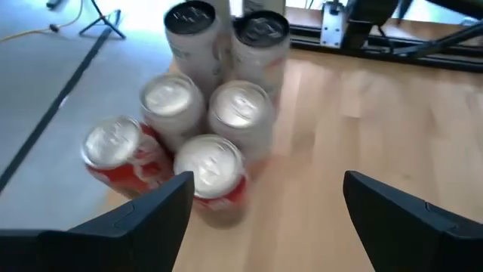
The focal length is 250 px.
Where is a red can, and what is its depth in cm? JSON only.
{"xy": [208, 156], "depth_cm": 20.5}
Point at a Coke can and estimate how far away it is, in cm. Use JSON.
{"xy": [126, 161], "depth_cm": 20.6}
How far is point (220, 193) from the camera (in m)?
0.191
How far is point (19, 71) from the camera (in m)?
1.739
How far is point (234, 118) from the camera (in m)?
0.223
